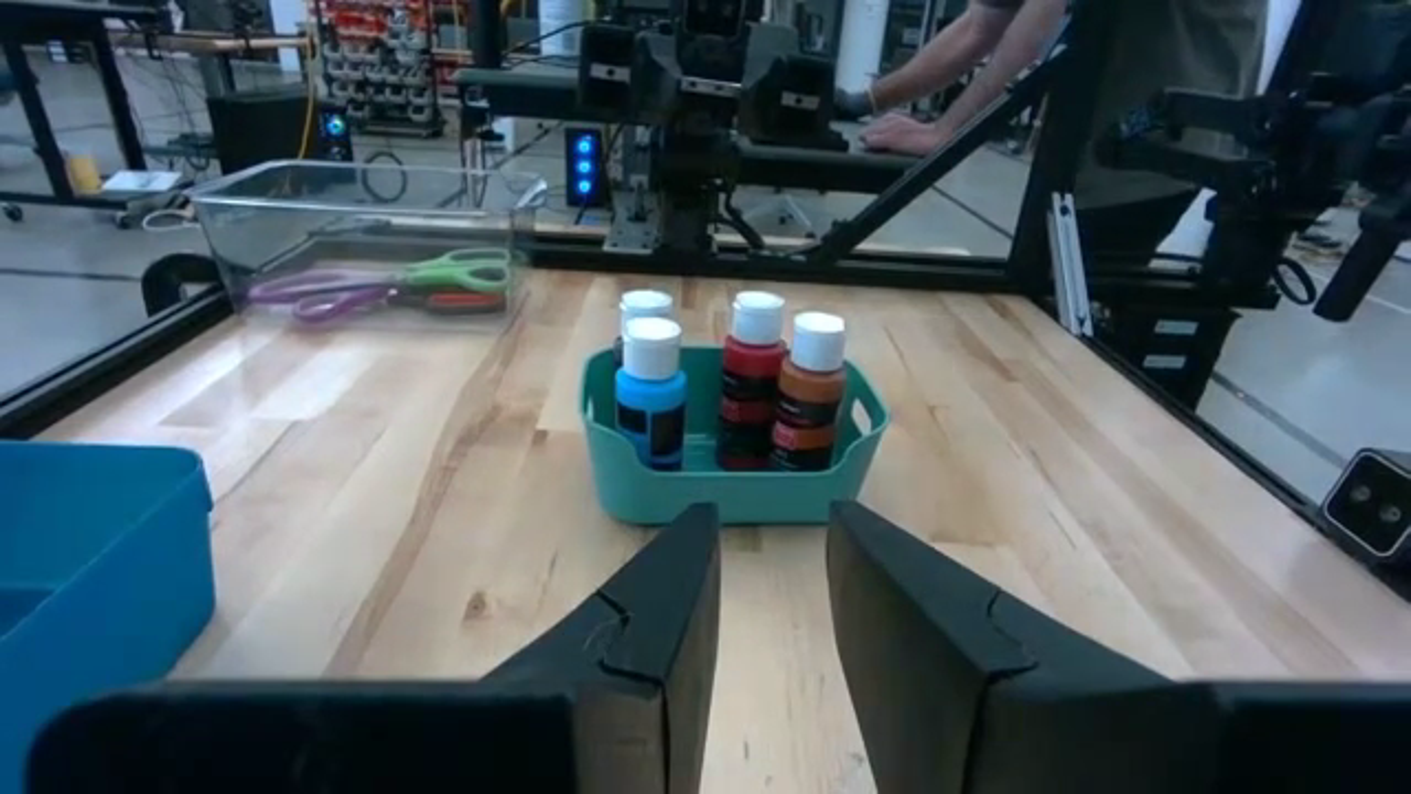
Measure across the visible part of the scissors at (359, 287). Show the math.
Physical span ≈ 19.3 cm
Endpoints: (250, 295), (509, 278)
Span in the image = √((509 - 250)² + (295 - 278)²) = 260 px
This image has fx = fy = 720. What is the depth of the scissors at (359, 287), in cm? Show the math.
Distance from the camera = focal length × physical span / span in the image = 720 × 19.3 / 260 = 53.4 cm
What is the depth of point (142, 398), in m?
0.444
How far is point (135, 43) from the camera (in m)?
4.158
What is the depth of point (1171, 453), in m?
0.468
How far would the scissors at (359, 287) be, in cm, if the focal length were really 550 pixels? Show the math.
Distance from the camera = focal length × physical span / span in the image = 550 × 19.3 / 260 = 40.8 cm
